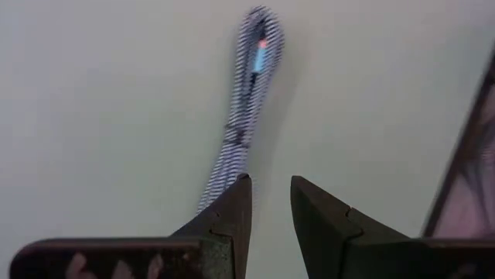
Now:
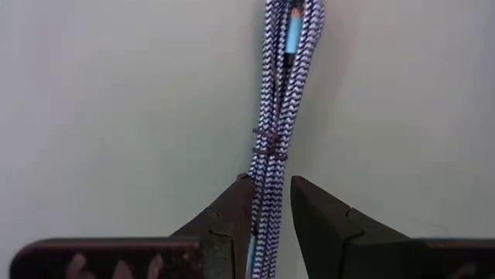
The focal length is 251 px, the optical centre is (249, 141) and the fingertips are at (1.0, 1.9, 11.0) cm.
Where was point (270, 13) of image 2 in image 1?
[242, 43]
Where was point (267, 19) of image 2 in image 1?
[240, 48]
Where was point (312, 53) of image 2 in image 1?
[272, 72]
